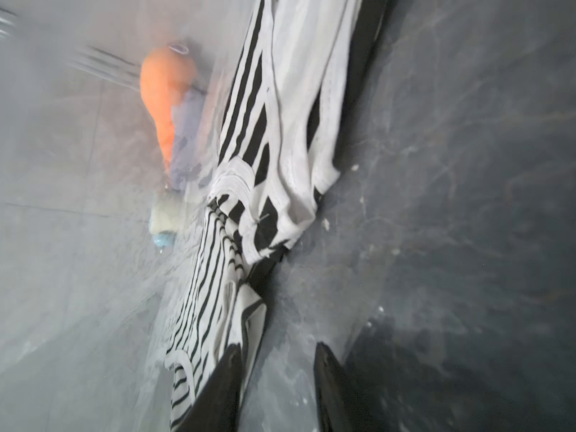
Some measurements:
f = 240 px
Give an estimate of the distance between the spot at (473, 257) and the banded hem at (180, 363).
Approx. 0.286 meters
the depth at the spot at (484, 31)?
Approx. 0.068 meters
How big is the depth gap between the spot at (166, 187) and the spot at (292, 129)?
Approx. 0.305 meters
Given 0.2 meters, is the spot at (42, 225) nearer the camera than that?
No
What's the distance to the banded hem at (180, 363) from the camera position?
Approx. 0.255 meters
